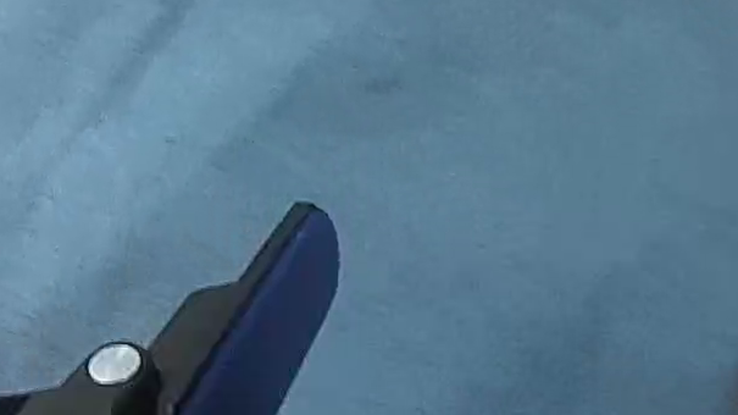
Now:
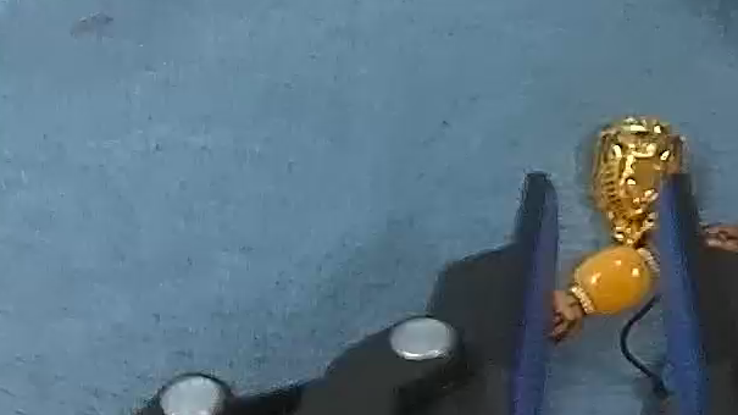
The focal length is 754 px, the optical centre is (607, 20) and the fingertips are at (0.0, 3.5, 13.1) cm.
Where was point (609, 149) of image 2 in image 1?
out of view
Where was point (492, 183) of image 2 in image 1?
[732, 208]
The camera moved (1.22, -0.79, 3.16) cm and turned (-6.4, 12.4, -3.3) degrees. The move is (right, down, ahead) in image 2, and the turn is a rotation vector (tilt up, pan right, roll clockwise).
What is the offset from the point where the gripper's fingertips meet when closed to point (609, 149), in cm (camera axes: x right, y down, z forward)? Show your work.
In image 1: out of view, so can't triangulate
Depth by eye: about 15.2 cm
Right of the camera = (x - centre x) * depth / focal length = (609 - 607) * 15.2 / 754 = 0.0 cm
Down from the camera = (y - centre y) * depth / focal length = (149 - 20) * 15.2 / 754 = 2.6 cm
From the fingertips = (right, down, depth) - fingertips = (0.0, 2.6, 15.2) - (0.0, 3.5, 13.1) = (0.0, -0.9, 2.1) cm
Would closing now pinch that exact spot? no
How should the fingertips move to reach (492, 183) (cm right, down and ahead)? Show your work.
In image 1: (732, 208)
Lens distortion: too large to triangulate
Depth by eye: about 14.6 cm
Right of the camera = (x - centre x) * depth / focal length = (492 - 607) * 14.6 / 754 = -2.2 cm
Down from the camera = (y - centre y) * depth / focal length = (183 - 20) * 14.6 / 754 = 3.2 cm
From the fingertips = (right, down, depth) - fingertips = (-2.2, 3.2, 14.6) - (0.0, 3.5, 13.1) = (-2.2, -0.3, 1.5) cm
Would closing now pinch that exact spot? no
